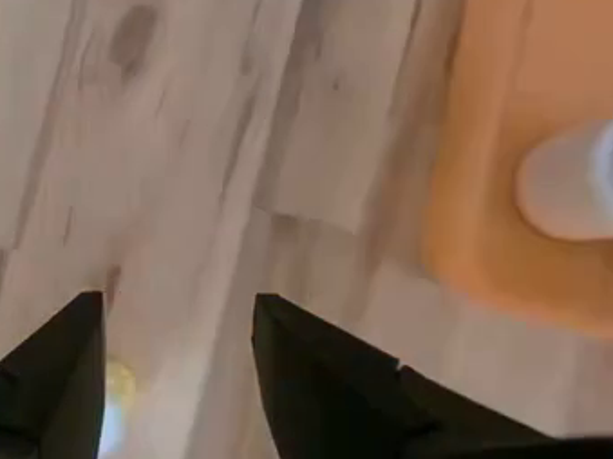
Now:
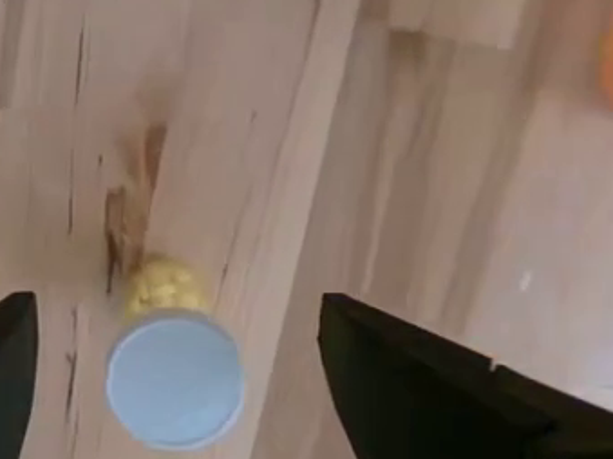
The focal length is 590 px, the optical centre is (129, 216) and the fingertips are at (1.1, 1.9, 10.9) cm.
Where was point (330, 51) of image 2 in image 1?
[232, 226]
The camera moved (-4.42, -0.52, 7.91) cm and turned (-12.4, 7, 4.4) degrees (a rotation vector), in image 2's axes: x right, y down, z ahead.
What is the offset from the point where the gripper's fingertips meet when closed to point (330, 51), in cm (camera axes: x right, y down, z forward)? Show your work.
Match in image 1: (232, 226)
Lens distortion: small
Without the rotation = (232, 226) rotated by (12.4, -7, -4.4) degrees = (156, 92)
Disparity in x = 156 - 330 = -174 px
Pixels from centre = 156 - 129 = 27 px
Depth = (focal length * move right - pixels from centre * move ahead) / disparity = (590 * (-4.42) - 27 * 7.91) / (-174) = (-2607.8 - 213.57) / (-174) = -2821.37 / (-174) = 16.2 cm
Right of the camera = (x - centre x) * depth / focal length = (330 - 129) * 16.2 / 590 = 5.5 cm
Down from the camera = (y - centre y) * depth / focal length = (51 - 216) * 16.2 / 590 = -4.5 cm
Offset = (right, down, depth) - fingertips = (5.5, -4.5, 16.2) - (1.1, 1.9, 10.9) = (4.4, -6.4, 5.3) cm
Between the fingers? no
